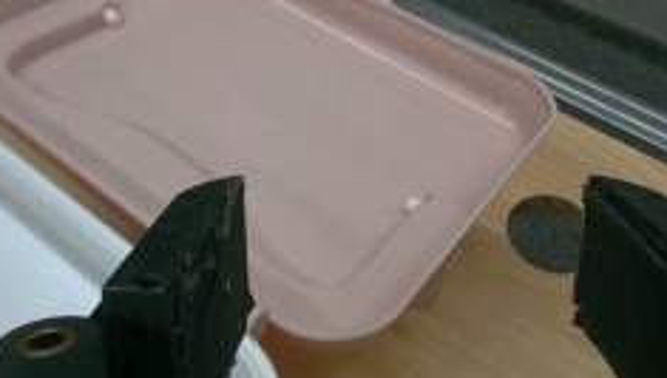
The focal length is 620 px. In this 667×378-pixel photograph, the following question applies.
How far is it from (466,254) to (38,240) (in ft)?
0.67

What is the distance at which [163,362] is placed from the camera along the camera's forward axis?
69mm

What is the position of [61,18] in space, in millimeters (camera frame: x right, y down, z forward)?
(-119, -75, 275)

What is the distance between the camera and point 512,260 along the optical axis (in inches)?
12.49

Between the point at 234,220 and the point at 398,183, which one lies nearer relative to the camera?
the point at 234,220

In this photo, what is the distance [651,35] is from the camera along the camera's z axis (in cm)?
130.3

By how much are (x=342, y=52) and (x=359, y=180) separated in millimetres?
77

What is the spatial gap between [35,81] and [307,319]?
16.3cm

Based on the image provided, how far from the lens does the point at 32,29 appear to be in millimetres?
268

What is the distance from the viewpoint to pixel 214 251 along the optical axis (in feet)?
0.26

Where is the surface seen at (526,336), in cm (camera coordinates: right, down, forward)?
(9.3, 7.1, 29.3)

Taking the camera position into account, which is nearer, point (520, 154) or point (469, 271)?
point (520, 154)

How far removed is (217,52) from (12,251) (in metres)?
0.12

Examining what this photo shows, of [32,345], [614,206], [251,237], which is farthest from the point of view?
[251,237]

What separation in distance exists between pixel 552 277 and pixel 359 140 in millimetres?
134

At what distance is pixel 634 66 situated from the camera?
4.099 ft

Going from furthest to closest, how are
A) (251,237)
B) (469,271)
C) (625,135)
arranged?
(625,135) > (469,271) > (251,237)

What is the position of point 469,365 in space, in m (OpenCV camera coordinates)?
(0.064, 0.082, 0.285)

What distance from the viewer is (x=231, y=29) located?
0.29 m

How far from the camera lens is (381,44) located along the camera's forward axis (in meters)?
0.28

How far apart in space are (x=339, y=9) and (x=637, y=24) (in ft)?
4.14

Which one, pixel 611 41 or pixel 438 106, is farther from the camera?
pixel 611 41

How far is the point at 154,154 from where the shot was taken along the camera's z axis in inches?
9.17
